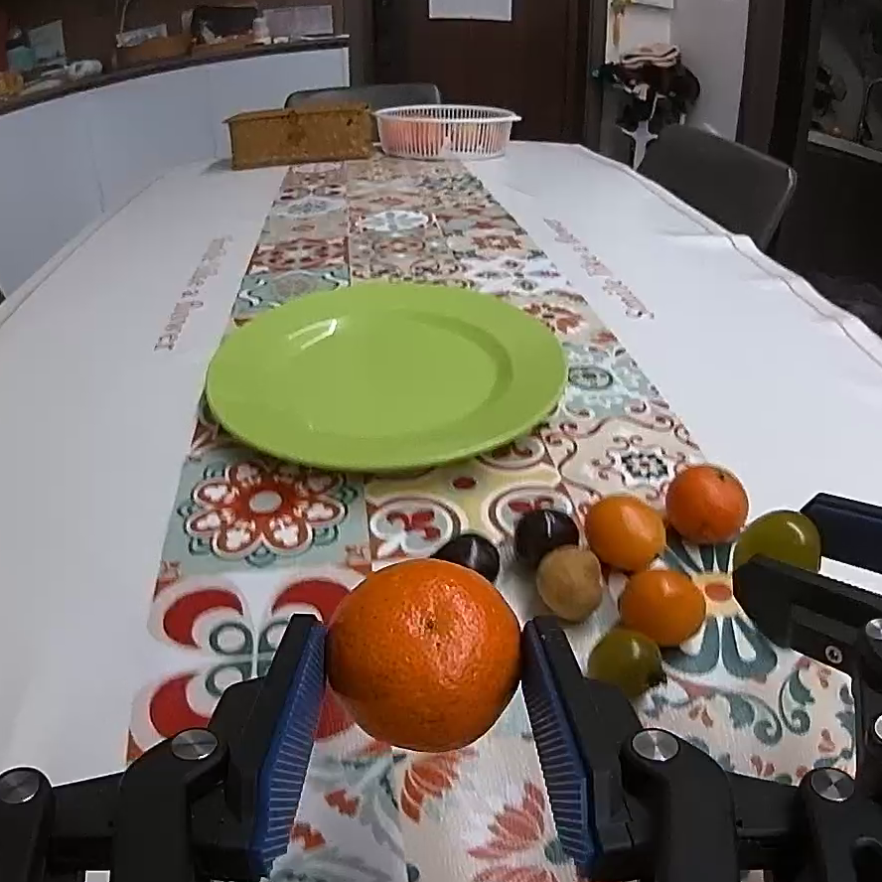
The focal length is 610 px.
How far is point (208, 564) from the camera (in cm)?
26.5
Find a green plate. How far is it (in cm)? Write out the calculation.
Location: (382, 376)
Opposite edges: (208, 376), (564, 376)
Size in the image = 564 - 208 = 356 px
Actual size ≈ 21.3 cm
Distance from the camera = focal length * actual size / size in the image = 610 * 21.3 / 356 = 36.5 cm
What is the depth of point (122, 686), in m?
0.214
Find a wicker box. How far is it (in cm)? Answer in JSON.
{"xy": [306, 134], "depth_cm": 93.7}
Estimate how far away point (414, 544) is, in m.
0.276
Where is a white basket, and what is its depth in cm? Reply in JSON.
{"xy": [410, 129], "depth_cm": 94.2}
